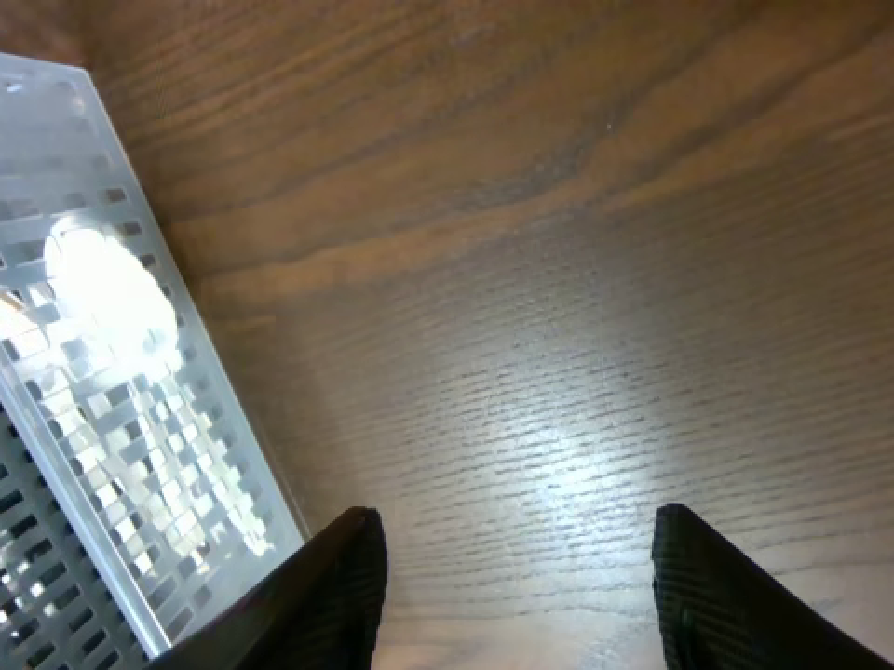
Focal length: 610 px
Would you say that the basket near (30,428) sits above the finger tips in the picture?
yes
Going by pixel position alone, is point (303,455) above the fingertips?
yes
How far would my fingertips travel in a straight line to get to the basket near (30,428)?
18.0 cm
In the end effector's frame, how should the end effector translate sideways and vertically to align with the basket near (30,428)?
left by 15.3 cm / down by 3.6 cm
